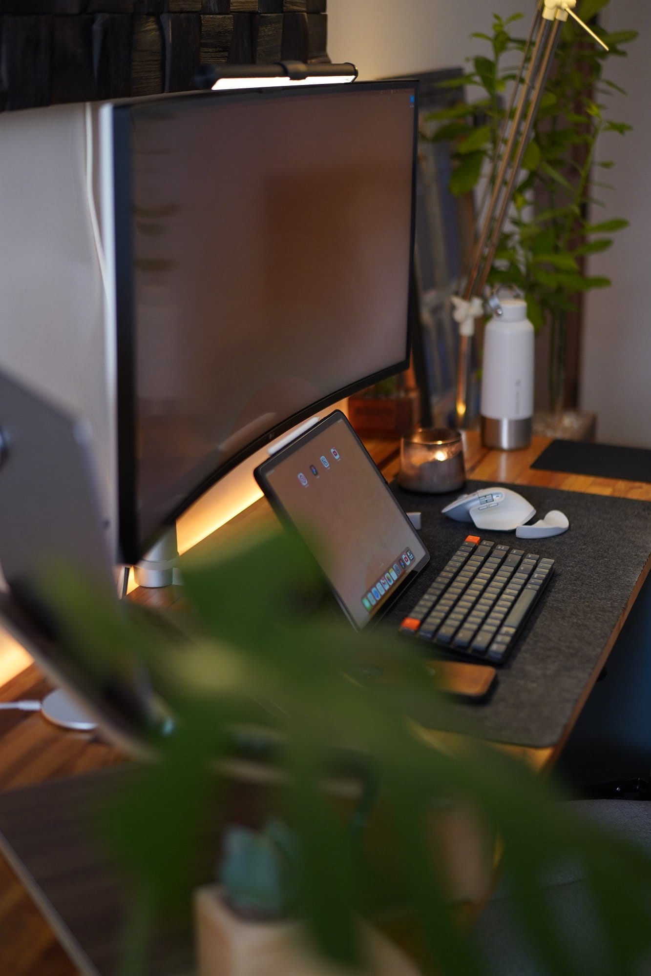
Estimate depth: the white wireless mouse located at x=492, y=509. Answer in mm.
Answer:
1930 mm
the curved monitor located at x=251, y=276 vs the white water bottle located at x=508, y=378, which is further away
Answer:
The white water bottle
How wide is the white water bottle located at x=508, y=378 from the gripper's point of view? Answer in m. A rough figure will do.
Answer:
0.08 m
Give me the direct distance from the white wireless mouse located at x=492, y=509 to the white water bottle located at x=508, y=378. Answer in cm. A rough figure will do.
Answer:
44 cm
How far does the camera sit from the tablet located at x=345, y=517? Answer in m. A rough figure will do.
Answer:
1.71 m
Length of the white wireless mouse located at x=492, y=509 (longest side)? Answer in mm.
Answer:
117 mm
